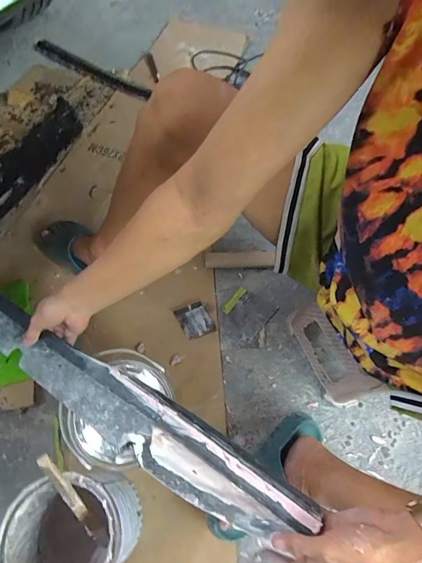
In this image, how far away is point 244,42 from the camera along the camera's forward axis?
1.263 m

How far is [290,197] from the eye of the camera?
489 mm

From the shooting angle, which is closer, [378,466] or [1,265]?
[378,466]

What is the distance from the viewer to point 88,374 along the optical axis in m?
0.472

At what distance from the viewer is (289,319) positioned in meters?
0.776

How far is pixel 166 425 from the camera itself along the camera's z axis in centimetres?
42.2

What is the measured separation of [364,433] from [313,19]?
68.3 cm

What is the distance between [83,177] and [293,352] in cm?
72.4

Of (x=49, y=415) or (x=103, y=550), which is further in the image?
(x=49, y=415)

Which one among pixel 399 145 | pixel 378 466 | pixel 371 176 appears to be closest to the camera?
pixel 399 145

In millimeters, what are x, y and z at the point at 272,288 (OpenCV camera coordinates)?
(141, 26, 816)

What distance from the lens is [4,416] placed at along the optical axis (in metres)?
0.641

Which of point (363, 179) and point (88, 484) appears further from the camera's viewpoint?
point (88, 484)

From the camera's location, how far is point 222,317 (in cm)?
76.9

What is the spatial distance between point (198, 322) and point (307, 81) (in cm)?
55.8

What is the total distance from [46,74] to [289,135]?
1223 millimetres

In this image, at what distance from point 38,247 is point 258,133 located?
2.281 ft

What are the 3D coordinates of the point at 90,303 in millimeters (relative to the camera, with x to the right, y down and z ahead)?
(-171, 36, 453)

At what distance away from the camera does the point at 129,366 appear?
0.506m

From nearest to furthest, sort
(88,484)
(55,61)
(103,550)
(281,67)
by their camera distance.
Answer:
(281,67)
(88,484)
(103,550)
(55,61)

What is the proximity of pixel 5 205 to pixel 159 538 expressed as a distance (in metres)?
0.906

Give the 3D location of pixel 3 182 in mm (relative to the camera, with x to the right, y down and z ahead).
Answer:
(-593, -269, 938)

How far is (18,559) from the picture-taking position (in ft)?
1.376
